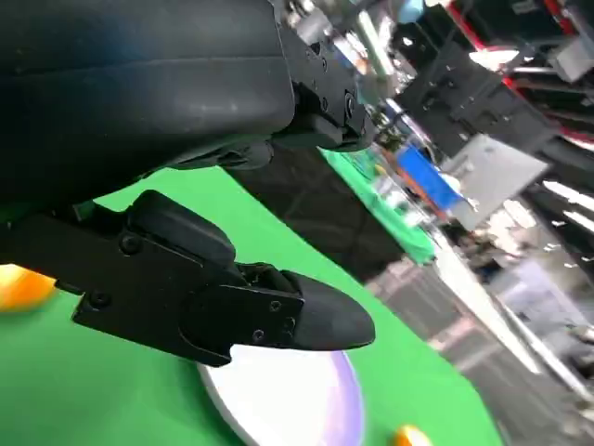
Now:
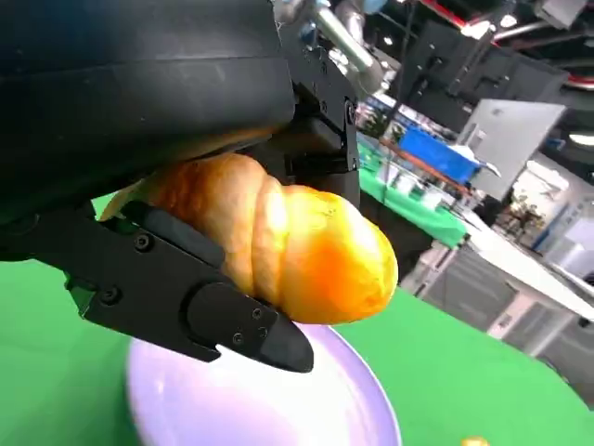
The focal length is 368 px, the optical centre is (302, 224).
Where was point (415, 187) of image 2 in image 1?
[402, 204]
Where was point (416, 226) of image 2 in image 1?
[392, 237]
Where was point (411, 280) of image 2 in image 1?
[375, 284]
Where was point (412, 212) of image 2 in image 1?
[393, 224]
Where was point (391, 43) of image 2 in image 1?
[408, 44]
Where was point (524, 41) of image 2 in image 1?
[532, 82]
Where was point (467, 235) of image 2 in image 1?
[433, 257]
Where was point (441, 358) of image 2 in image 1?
[393, 359]
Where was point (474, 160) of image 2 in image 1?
[458, 192]
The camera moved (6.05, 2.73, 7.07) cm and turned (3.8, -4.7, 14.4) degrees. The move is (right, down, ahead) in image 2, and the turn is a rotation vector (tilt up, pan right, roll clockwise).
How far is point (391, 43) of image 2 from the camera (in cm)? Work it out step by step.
Same point in image 1: (408, 44)
Lens distortion: small
With the camera's turn undone = (408, 44) rotated by (-3.8, 4.7, -14.4) degrees = (392, 46)
Disparity in y = 46 - 43 = 3 px, too small to triangulate
Depth ≈ 584.9 cm
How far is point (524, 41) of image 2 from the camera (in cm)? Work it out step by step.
Same point in image 1: (532, 82)
Lens distortion: small
With the camera's turn undone = (532, 82) rotated by (-3.8, 4.7, -14.4) degrees = (527, 46)
Disparity in y = 46 - 41 = 5 px, too small to triangulate
Depth ≈ 528.9 cm
